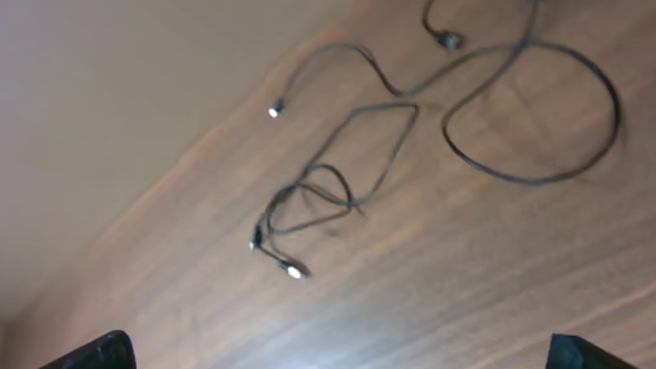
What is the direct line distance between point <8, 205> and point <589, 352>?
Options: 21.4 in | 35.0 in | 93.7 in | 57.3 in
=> 35.0 in
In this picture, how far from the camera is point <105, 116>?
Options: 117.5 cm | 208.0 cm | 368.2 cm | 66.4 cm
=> 66.4 cm
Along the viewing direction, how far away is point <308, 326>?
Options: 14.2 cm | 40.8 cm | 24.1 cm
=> 40.8 cm
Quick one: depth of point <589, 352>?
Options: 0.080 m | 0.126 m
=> 0.080 m
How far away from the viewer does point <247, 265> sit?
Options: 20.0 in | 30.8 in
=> 20.0 in
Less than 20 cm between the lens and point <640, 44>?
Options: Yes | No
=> No
